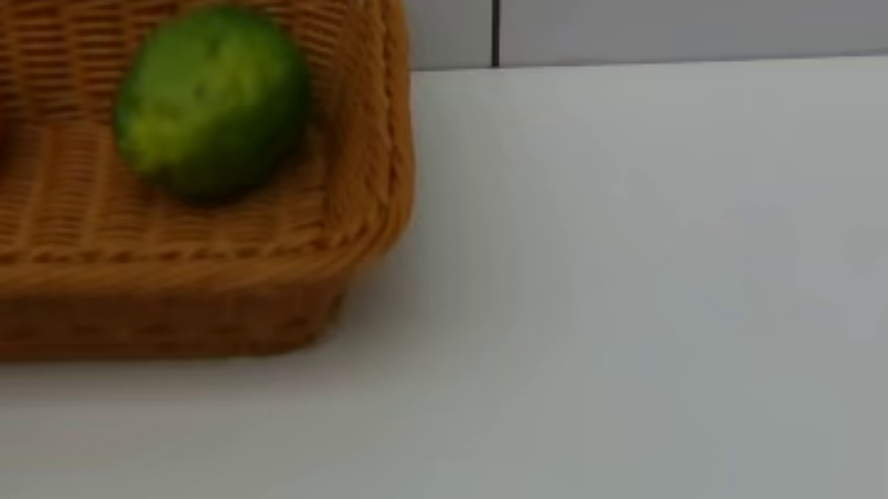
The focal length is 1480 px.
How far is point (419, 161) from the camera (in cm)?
64.3
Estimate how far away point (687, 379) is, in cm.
54.4
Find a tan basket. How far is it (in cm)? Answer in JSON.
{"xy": [62, 261], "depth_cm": 49.1}
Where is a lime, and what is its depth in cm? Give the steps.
Location: (215, 92)
Edge pixels: (171, 190), (260, 12)
Size in pixels = √((260 - 171)² + (190 - 12)²) = 199 px
Actual size ≈ 7.9 cm
Depth = focal length × actual size / size in pixels = 1480 × 7.9 / 199 = 58.8 cm
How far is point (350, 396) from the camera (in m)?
0.540
